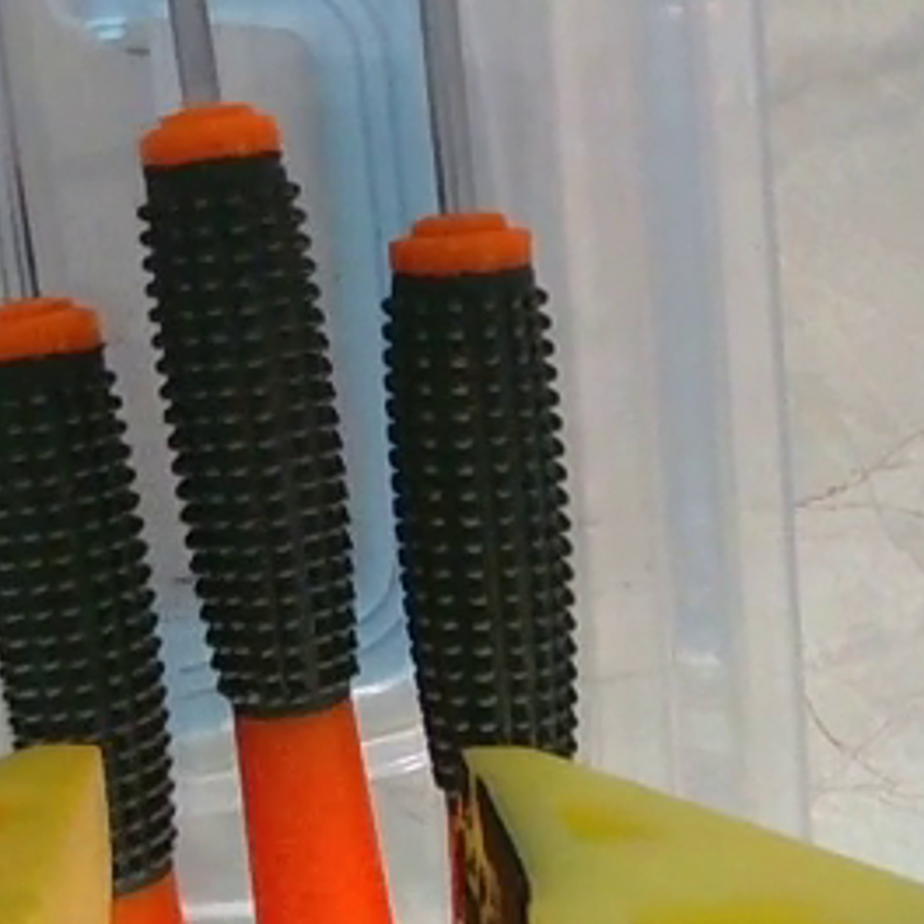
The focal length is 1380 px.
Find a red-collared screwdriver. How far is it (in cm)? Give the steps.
Location: (243, 348)
Edge pixels: (153, 314), (316, 289)
Span in pixels = sqrt((316 - 153)**2 + (314 - 289)**2) = 165 px
True span ~ 1.3 cm
Distance = focal length * true span / span in pixels = 1380 * 1.3 / 165 = 10.9 cm
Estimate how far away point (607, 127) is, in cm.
21.7
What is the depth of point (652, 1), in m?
0.215
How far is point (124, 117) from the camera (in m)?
0.219
